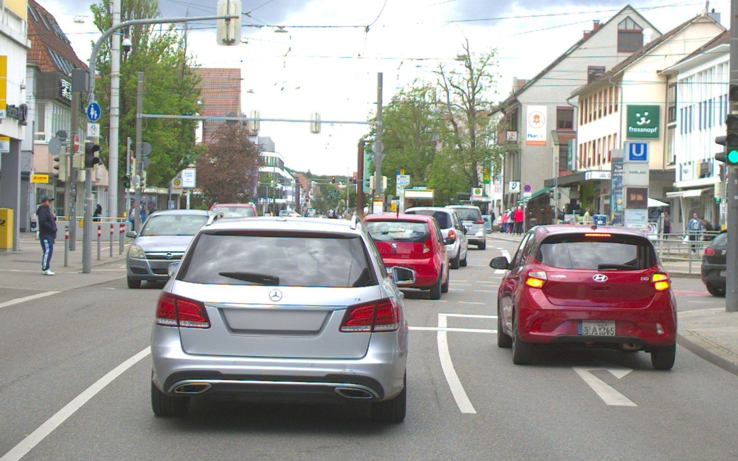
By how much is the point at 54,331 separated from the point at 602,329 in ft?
22.5

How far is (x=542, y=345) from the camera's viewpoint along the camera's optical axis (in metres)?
17.8

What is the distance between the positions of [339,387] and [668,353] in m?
7.37

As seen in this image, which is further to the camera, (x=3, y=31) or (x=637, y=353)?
(x=3, y=31)

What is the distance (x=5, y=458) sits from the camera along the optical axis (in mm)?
10558

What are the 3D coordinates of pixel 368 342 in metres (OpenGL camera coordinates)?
(0.00, -0.73, -11.44)

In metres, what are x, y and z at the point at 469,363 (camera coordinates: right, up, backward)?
(1.05, -1.38, -18.22)

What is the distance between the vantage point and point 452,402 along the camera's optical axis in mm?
14452

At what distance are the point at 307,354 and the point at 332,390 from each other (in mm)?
283

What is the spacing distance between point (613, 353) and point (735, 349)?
111 inches

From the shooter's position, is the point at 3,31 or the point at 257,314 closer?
the point at 257,314

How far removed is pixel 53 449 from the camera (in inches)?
431

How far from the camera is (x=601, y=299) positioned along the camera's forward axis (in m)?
17.6

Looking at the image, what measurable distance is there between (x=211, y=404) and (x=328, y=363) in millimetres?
824

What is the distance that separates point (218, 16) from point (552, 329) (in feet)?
70.7

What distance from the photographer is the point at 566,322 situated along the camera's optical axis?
17554 mm

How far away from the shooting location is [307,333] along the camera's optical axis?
37.6 feet

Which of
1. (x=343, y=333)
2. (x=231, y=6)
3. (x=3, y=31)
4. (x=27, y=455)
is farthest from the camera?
(x=3, y=31)

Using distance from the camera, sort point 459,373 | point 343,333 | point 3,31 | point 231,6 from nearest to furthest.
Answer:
point 343,333 < point 459,373 < point 231,6 < point 3,31

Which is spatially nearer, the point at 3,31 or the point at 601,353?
the point at 601,353

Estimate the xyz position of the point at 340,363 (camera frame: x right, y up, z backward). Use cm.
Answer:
(-18, -86, -1140)

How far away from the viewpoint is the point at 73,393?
1429 cm

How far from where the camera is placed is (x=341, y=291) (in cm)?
1151
